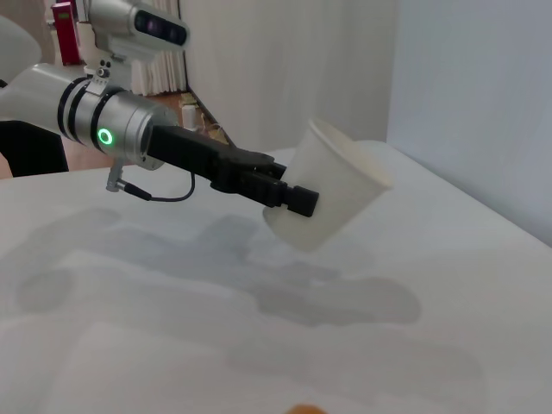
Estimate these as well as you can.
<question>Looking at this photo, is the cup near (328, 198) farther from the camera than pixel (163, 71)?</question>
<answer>No</answer>
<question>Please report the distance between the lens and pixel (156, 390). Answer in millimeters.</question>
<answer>It's 349 mm away.</answer>
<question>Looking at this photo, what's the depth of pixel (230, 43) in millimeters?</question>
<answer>About 2018 mm.</answer>
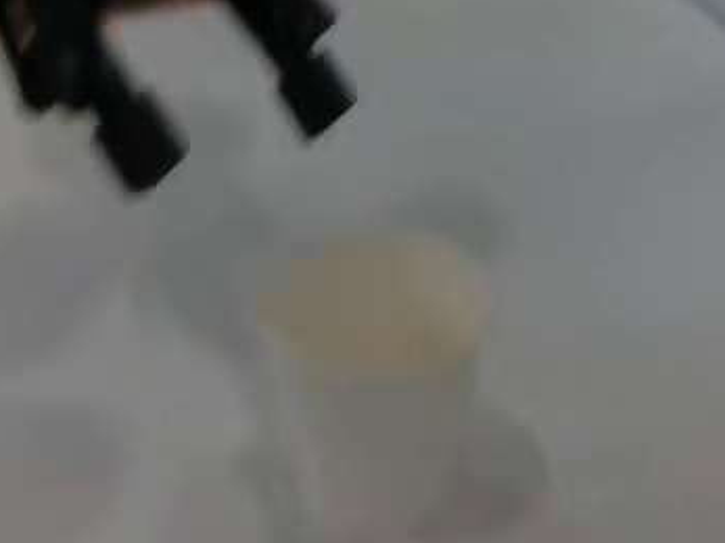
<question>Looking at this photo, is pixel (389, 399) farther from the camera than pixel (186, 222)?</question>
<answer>No</answer>
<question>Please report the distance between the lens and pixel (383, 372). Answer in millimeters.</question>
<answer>It's 344 mm away.</answer>
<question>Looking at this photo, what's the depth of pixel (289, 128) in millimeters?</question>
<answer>About 589 mm.</answer>
